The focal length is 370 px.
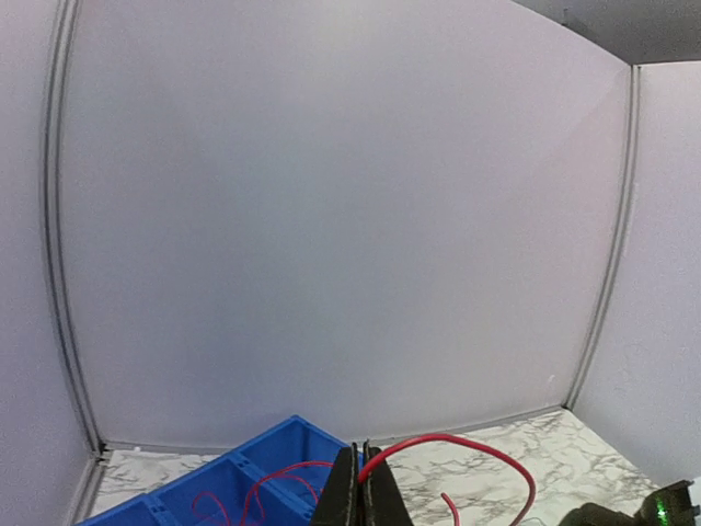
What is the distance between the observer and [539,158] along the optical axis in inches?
26.22

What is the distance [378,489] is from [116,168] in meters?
0.60

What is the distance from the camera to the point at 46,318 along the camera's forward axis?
1.539 feet

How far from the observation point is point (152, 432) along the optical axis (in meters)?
0.62

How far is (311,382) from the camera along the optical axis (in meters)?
0.67

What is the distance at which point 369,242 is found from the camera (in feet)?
2.05

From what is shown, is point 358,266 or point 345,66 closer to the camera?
point 345,66

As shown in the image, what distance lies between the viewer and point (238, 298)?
0.59m

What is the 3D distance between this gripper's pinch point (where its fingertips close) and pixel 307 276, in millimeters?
528

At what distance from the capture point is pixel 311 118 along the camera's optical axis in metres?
0.54

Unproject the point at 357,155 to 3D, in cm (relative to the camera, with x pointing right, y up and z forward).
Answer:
(0.0, 18.6, 57.8)

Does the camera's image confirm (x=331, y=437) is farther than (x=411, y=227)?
No

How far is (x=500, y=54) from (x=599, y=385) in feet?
2.77

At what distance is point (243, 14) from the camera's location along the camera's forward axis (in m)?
0.47

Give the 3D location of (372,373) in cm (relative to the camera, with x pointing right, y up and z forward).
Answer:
(3.0, -19.9, 69.9)

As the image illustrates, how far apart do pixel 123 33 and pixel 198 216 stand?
0.34 metres

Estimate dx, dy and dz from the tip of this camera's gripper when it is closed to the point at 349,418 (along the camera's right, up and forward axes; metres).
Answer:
(-0.016, -0.248, 0.624)

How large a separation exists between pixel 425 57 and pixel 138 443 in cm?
91.8

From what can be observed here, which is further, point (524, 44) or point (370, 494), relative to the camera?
point (524, 44)

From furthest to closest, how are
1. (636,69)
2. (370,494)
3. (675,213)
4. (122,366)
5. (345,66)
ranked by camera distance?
(636,69) > (675,213) > (122,366) > (345,66) > (370,494)

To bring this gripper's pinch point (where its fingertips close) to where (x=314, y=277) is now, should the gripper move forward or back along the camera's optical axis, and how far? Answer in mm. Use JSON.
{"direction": "forward", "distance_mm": 523}

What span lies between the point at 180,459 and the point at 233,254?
413 mm

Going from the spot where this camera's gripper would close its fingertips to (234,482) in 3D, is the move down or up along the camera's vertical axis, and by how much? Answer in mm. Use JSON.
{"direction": "down", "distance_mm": 283}

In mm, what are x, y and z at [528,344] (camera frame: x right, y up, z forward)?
(401, -174, 793)

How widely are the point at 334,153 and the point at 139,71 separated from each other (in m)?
0.35

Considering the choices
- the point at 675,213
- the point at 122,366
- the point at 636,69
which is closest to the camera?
the point at 122,366

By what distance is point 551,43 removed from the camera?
0.60 metres
